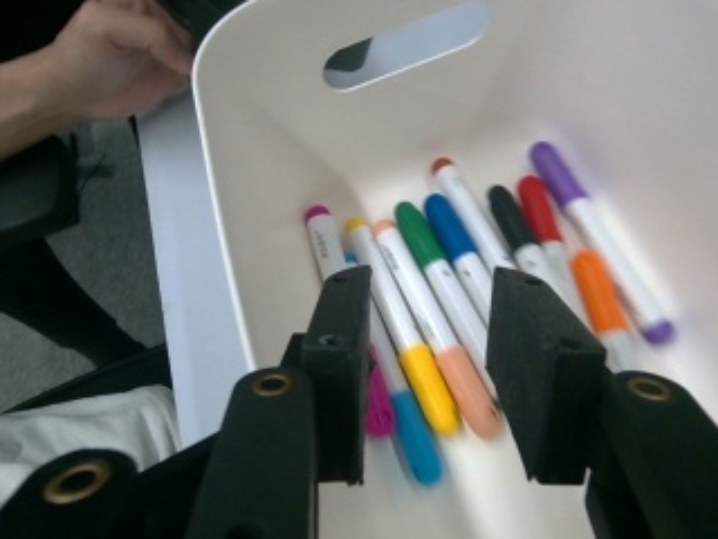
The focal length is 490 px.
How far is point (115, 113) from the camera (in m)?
0.338
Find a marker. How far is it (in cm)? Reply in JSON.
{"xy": [656, 329], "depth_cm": 24.2}
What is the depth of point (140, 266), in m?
1.138
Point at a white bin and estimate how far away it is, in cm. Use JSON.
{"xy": [698, 129], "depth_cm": 20.0}
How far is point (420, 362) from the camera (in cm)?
24.9
